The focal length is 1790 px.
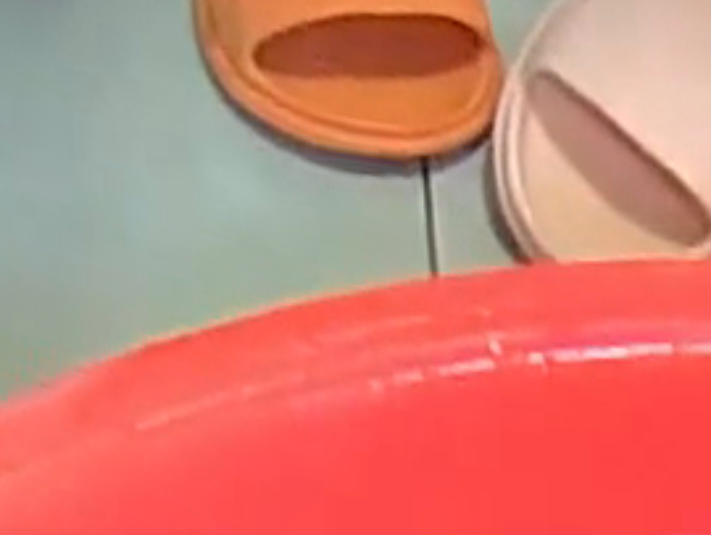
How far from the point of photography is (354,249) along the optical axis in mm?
626

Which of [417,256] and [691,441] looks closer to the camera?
[691,441]

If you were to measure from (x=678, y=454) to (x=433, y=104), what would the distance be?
0.286 m

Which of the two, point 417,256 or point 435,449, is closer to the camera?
point 435,449

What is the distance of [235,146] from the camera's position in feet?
2.108

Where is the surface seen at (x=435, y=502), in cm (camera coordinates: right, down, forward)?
(1.6, 4.6, 35.9)

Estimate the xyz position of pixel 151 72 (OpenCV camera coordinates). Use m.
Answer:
(-0.074, -0.071, 0.656)

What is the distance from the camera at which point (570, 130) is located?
1.957 feet

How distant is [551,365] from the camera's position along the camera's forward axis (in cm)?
35.1

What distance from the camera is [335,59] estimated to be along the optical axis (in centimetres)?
63.8

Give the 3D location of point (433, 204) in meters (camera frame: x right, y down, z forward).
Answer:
(0.027, -0.022, 0.633)

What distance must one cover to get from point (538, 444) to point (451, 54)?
300 millimetres

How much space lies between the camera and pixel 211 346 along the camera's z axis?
345 millimetres

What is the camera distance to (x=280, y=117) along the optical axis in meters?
0.641

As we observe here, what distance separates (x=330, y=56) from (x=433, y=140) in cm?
4.9

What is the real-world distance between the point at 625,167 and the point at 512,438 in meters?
0.249

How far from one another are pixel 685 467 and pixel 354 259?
0.903ft

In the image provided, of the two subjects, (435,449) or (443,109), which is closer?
(435,449)

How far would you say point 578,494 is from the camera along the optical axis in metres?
0.363

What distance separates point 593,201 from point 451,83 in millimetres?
70

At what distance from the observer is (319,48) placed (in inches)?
25.16
